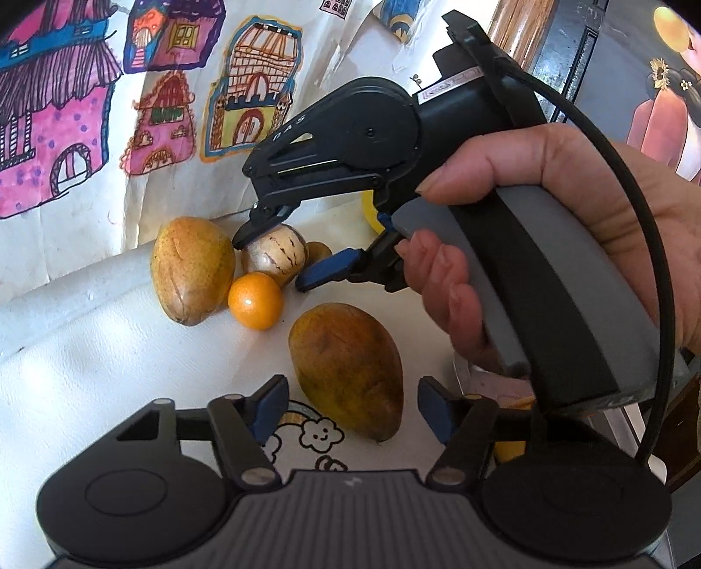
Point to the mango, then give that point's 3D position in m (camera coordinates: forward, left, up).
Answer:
[348,372], at (0.138, 0.002, -0.030)

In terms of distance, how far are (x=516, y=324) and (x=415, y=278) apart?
0.050 meters

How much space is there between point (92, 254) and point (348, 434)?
168 mm

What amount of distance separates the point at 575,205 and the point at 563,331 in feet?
0.140

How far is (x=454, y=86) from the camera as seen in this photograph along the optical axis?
4.14 inches

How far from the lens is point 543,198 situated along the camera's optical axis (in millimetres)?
90

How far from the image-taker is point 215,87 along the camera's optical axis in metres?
0.145

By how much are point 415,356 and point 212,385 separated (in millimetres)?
137

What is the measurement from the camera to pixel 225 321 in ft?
0.620

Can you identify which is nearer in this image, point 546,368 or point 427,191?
point 546,368

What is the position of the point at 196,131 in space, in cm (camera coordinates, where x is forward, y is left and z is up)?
(15.3, 9.1, 9.9)

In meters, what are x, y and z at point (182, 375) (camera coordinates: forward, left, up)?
(0.148, 0.089, -0.038)

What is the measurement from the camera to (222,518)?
0.046m

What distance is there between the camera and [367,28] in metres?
0.229

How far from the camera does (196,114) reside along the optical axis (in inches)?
5.77

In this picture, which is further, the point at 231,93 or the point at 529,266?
the point at 231,93

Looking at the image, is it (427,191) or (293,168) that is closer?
(427,191)

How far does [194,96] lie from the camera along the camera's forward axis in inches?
5.37
